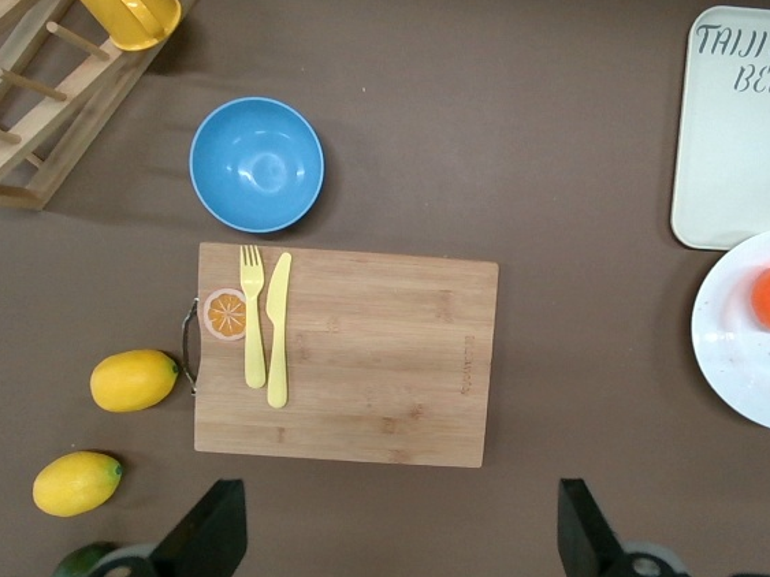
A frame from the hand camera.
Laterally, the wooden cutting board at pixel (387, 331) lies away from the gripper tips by 4.5 cm to the left.
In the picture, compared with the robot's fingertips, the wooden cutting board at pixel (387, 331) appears higher.
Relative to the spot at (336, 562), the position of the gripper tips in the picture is higher.
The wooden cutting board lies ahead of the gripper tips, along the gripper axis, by 42.5 cm.
